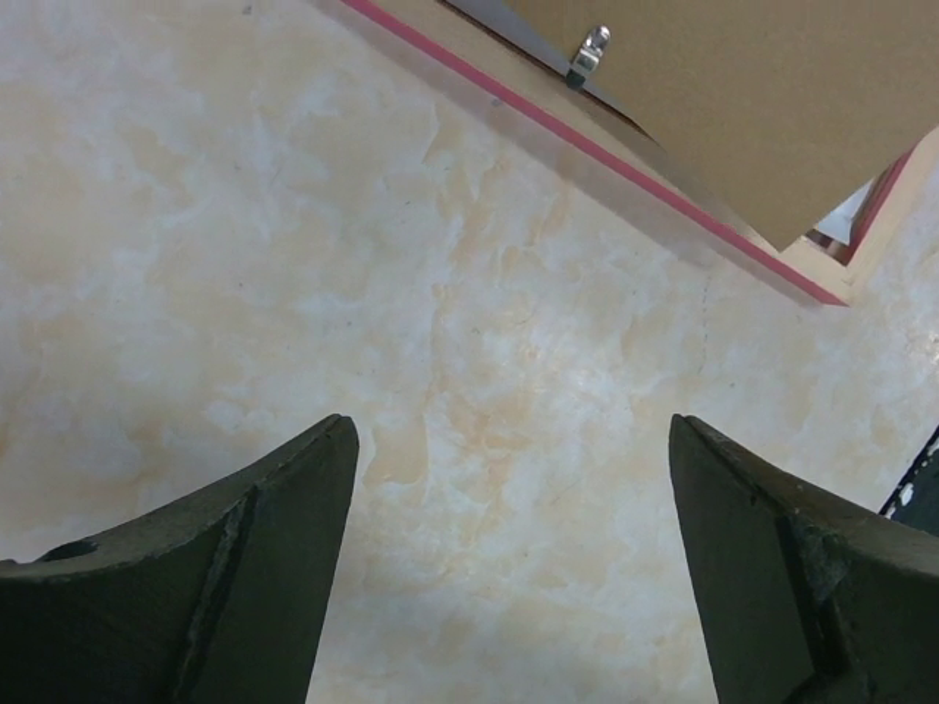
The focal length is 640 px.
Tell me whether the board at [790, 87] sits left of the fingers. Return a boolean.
False
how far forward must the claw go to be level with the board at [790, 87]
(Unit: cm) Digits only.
13.3
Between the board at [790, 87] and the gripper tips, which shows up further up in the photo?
The board at [790, 87]
